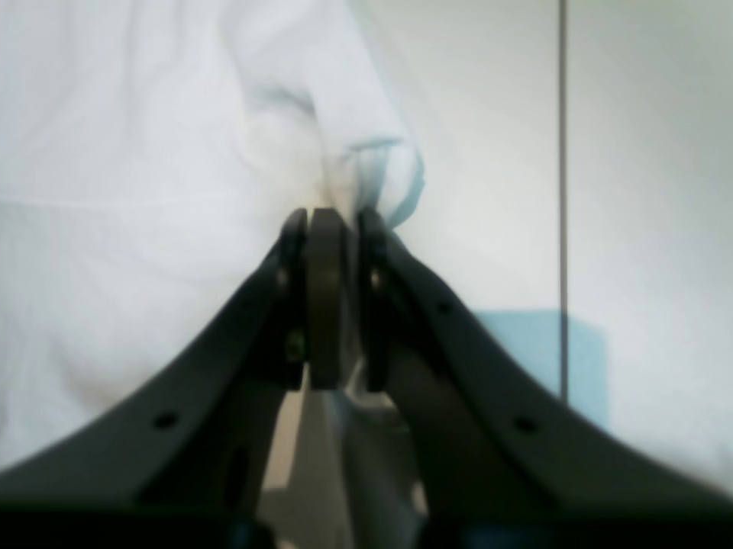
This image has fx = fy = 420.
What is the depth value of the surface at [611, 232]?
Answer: 107mm
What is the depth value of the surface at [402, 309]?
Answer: 88mm
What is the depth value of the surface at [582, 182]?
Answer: 109mm
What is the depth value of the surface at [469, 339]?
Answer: 75mm
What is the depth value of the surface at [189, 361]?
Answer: 67mm
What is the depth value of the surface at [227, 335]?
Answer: 74mm
